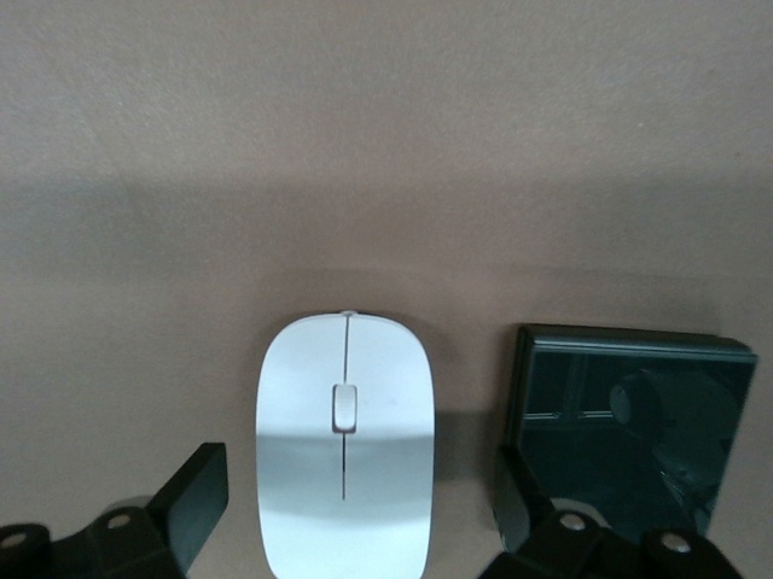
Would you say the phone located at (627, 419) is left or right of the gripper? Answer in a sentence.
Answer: To reach the phone located at (627, 419), the hand has to go right.
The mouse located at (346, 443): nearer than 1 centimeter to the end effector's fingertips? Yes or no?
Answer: No
